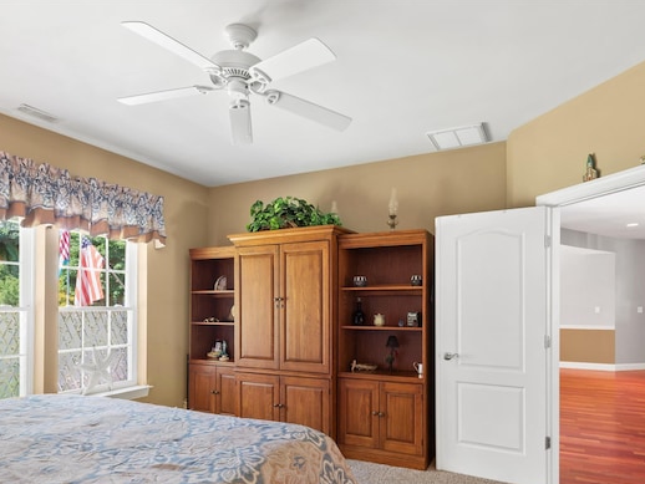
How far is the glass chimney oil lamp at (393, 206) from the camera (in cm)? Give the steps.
Edge pixels: (394, 188), (392, 229)
Physical size ≈ 37.5 cm
Size in the image = √((394 - 392)² + (229 - 188)²) = 41 px
Focal length ≈ 440 px
Distance from the camera = focal length × physical size / size in the image = 440 × 37.5 / 41 = 402.4 cm
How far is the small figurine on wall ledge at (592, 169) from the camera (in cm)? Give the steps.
Edge pixels: (591, 153), (591, 180)
Physical size ≈ 18.1 cm
Size in the image = 180 - 153 = 27 px
Distance from the camera = focal length × physical size / size in the image = 440 × 18.1 / 27 = 295.0 cm
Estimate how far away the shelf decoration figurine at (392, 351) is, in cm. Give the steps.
Edge pixels: (393, 335), (388, 371)
Physical size ≈ 33.8 cm
Size in the image = √((393 - 388)² + (371 - 335)²) = 36 px
Distance from the camera = focal length × physical size / size in the image = 440 × 33.8 / 36 = 413.1 cm
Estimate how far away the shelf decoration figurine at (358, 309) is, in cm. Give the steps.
Edge pixels: (358, 297), (358, 325)
Physical size ≈ 26.8 cm
Size in the image = 325 - 297 = 28 px
Distance from the camera = focal length × physical size / size in the image = 440 × 26.8 / 28 = 421.1 cm
